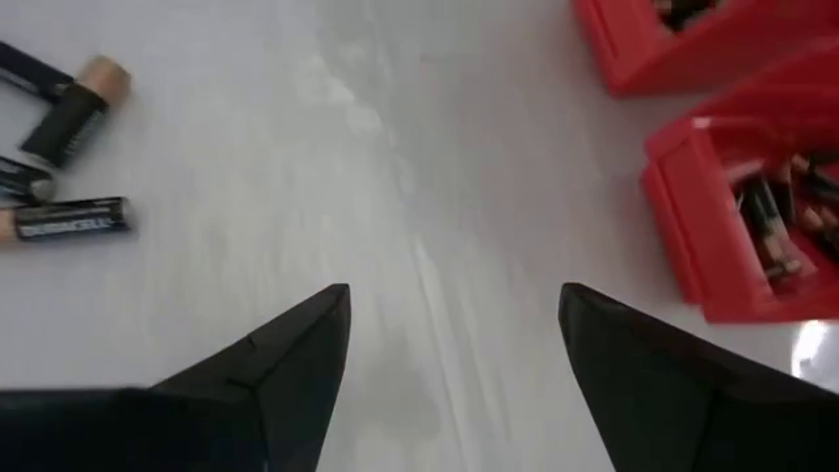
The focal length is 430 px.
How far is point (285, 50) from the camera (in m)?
0.209
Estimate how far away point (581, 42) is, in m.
0.264
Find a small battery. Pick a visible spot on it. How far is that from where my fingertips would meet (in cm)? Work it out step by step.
Where the fingertips would meet: pixel (459, 306), depth ≈ 10.9 cm
Small battery: pixel (95, 93), depth ≈ 16.9 cm
Ahead = object depth - fingertip depth = 16.9 - 10.9 = 6.0 cm
Right of the fingertips ≈ -14.0 cm
Down from the fingertips ≈ -7.5 cm
Straight-line distance = √(ahead² + right² + down²) = √(6.0² + (-14.0)² + (-7.5)²) = 17.0 cm
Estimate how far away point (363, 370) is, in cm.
17.7
